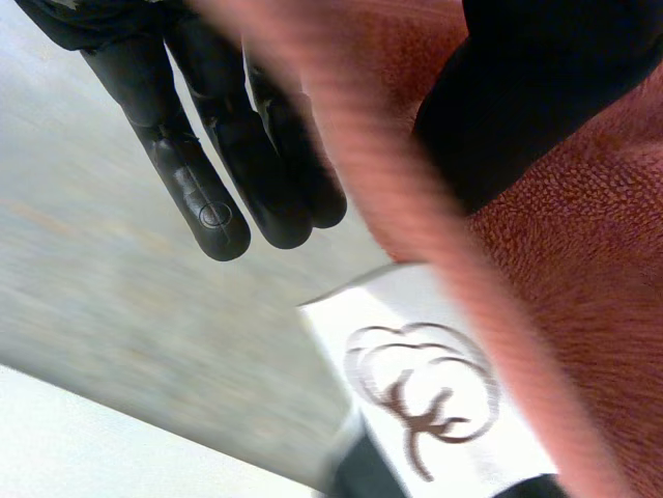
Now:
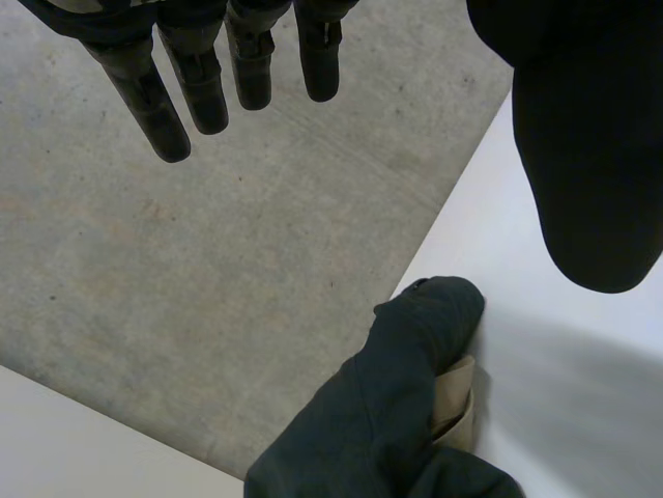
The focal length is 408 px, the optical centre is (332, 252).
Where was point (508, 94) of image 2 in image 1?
hidden
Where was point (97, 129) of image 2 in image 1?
[130, 145]
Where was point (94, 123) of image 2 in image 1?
[126, 140]
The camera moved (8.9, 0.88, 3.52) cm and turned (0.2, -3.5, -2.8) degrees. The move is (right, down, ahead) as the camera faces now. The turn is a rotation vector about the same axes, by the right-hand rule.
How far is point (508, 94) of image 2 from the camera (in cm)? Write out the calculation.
In image 1: hidden, so can't triangulate
Depth by eye: about 71.4 cm
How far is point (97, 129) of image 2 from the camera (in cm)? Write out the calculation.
In image 1: (130, 145)
Lens distortion: small
Corrected for the turn = (130, 145) rotated by (-0.2, 3.5, 2.8) degrees = (166, 141)
Shift in x = 166 - 97 = 69 px
Pixels from centre = 166 - 332 = -166 px
Depth = (focal length * move right - pixels from centre * move ahead) / shift = (408 * 8.9 - (-166) * 3.52) / 69 = (3631.2 - (-584.32)) / 69 = 4215.52 / 69 = 61.1 cm
